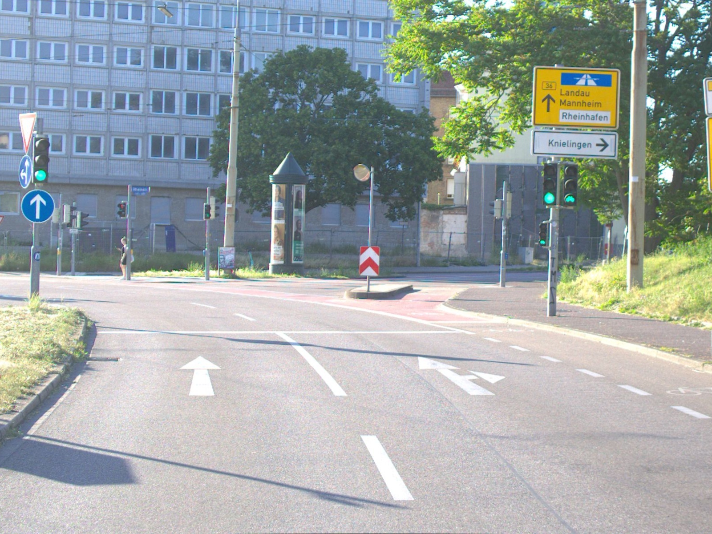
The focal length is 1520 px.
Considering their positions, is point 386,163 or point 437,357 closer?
point 437,357

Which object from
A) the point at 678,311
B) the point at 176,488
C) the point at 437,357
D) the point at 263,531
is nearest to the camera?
the point at 263,531

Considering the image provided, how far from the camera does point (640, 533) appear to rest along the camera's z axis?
26.6 feet

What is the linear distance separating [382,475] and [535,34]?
1614 inches

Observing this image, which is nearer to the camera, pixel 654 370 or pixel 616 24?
pixel 654 370

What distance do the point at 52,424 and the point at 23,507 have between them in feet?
12.7

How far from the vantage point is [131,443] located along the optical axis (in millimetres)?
11563

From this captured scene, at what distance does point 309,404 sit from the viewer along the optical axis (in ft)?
46.6

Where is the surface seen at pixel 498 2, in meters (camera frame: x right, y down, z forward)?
(5.40, -9.95, 57.71)

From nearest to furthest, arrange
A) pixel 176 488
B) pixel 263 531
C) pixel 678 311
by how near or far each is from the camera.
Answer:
pixel 263 531 → pixel 176 488 → pixel 678 311

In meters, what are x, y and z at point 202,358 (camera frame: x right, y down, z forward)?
(-1.94, 1.15, 19.19)

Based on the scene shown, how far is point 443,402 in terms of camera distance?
14663mm

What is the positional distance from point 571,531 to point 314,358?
11569 millimetres

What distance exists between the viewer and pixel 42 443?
11.4 m

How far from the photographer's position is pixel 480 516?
28.3 ft

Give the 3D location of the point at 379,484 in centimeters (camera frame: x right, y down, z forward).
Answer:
(15, 137, 964)

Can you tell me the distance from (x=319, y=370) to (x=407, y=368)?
45.0 inches

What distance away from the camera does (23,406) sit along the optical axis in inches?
516

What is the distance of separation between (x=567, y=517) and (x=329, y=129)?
231 feet

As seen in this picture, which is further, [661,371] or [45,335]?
[45,335]

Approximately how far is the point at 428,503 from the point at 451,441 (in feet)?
9.51

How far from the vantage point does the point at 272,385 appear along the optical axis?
16115 mm

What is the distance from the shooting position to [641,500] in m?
9.15
